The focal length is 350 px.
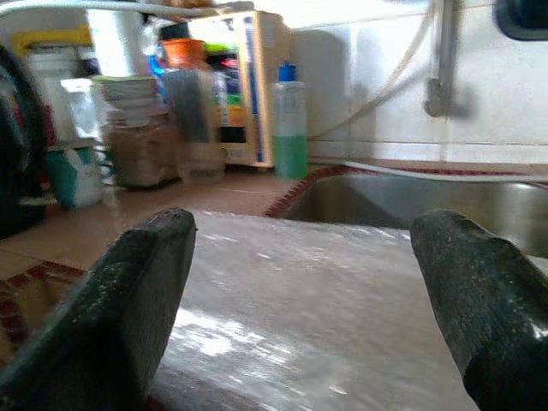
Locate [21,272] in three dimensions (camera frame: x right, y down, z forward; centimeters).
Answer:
(-28.3, 7.8, 38.8)

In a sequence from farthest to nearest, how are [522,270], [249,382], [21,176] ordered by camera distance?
[21,176] > [249,382] > [522,270]

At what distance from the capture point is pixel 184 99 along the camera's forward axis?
60.0 cm

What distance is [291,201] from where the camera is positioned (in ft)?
1.810

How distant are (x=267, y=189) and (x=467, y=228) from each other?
0.506 metres

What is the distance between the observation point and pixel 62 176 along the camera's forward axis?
1.755 ft

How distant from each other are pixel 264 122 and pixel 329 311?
1.397ft

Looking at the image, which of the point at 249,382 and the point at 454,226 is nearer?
the point at 454,226

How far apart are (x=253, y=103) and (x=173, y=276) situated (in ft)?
1.864

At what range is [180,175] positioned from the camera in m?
0.648

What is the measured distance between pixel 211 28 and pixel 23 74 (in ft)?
1.003

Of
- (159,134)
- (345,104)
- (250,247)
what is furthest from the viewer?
(345,104)

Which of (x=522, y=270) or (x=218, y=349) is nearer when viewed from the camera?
(x=522, y=270)

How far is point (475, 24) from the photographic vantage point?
59.5 centimetres

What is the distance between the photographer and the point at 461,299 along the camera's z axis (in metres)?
0.074

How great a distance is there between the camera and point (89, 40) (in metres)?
0.799

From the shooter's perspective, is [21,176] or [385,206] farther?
[385,206]

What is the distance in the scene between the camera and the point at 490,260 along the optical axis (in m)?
0.068

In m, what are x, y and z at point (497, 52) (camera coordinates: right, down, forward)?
(0.393, -0.263, 0.597)

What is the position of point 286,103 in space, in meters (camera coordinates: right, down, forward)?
(0.024, -0.169, 0.583)

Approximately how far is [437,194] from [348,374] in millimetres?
488

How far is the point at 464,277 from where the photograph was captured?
0.239 ft

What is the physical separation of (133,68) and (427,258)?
31.05 inches
